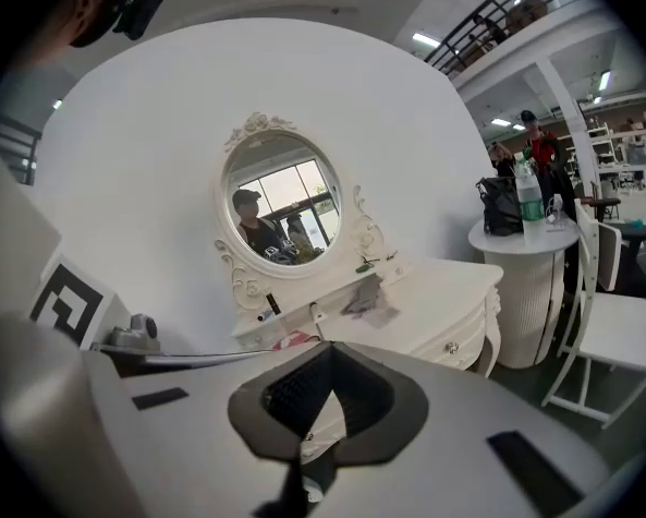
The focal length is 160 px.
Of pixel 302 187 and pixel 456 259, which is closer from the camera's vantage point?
pixel 302 187

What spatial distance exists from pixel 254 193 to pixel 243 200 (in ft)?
0.160

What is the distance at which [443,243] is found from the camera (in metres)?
0.776

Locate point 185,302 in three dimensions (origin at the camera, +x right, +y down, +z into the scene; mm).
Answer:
(-539, 166, 530)

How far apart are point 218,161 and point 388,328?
791 millimetres

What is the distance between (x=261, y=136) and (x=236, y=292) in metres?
0.614

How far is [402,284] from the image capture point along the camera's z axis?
0.533m

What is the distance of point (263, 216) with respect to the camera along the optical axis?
0.609 metres

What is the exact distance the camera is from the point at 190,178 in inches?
19.76

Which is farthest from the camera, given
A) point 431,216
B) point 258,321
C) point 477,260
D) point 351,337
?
point 477,260

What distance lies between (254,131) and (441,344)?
909 millimetres

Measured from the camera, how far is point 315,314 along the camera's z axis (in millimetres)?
559

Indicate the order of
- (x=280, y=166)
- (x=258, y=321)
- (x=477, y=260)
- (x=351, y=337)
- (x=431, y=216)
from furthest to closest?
(x=477, y=260) → (x=431, y=216) → (x=280, y=166) → (x=258, y=321) → (x=351, y=337)

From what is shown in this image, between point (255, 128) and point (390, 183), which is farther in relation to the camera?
point (390, 183)

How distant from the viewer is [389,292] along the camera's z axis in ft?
1.699

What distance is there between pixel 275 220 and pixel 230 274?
10.41 inches

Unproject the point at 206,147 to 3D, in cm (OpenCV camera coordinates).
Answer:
(-45.8, -43.4, 50.1)

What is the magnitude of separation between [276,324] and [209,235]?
40.6 cm

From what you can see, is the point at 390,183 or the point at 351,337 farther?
the point at 390,183

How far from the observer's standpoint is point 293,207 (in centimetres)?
63.1

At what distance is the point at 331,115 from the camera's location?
0.591 m

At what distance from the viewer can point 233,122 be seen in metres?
0.510

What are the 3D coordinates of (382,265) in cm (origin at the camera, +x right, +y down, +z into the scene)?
(21.4, 2.3, 56.4)
